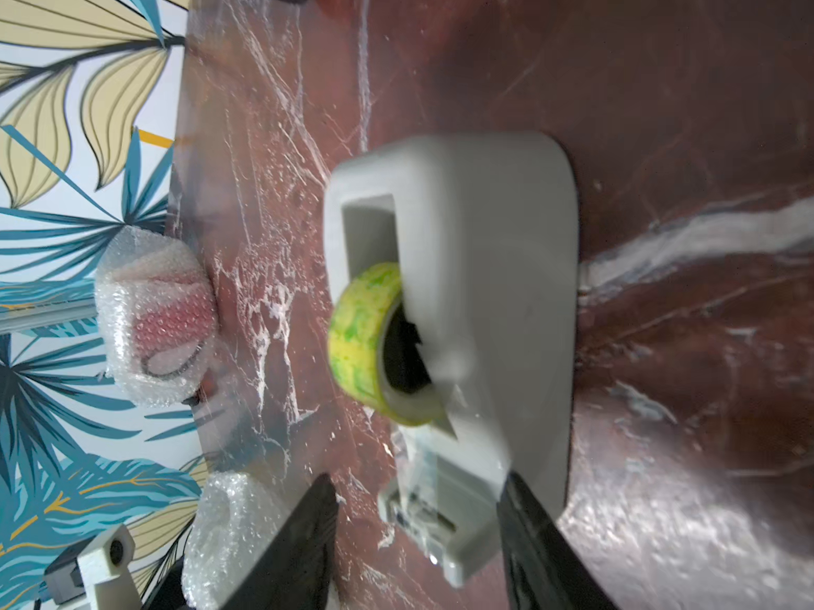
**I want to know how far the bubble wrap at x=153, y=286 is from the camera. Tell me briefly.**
The range from the camera to the bubble wrap at x=153, y=286 is 35.8 cm.

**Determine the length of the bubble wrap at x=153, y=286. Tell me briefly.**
The maximum extent of the bubble wrap at x=153, y=286 is roughly 19.9 cm.

